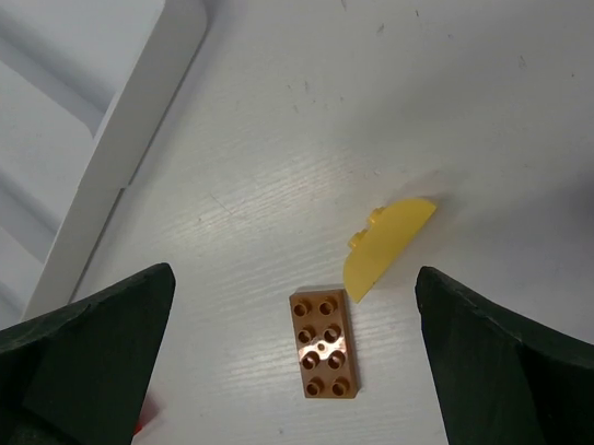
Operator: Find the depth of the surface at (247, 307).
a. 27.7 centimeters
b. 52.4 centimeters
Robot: a. 27.7 centimeters
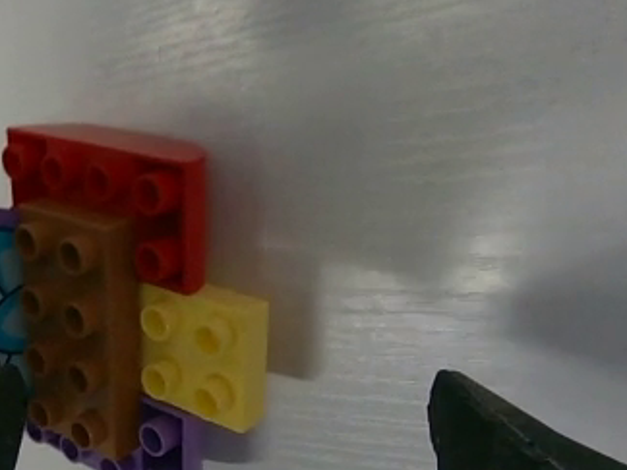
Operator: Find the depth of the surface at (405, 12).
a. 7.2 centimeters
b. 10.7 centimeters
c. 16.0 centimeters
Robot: c. 16.0 centimeters
